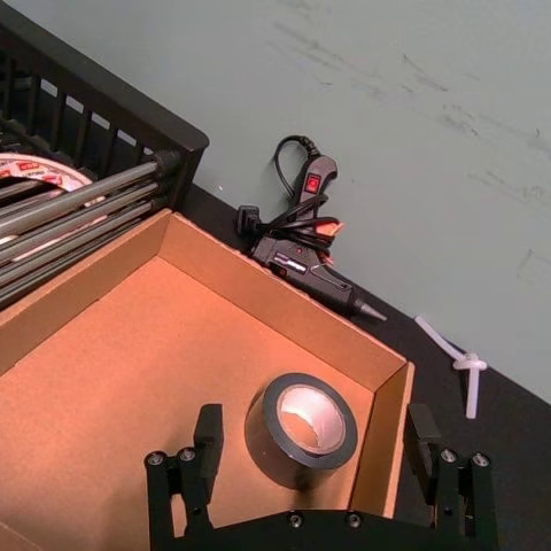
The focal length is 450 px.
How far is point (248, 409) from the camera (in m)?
0.271
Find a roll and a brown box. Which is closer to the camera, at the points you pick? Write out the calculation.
Roll: at (300, 421), depth ≈ 28.0 cm
Brown box: at (93, 375), depth ≈ 24.2 cm
Depths: 24.2 < 28.0
Closer to the camera: brown box
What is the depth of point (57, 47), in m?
0.308
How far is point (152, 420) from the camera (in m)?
0.238
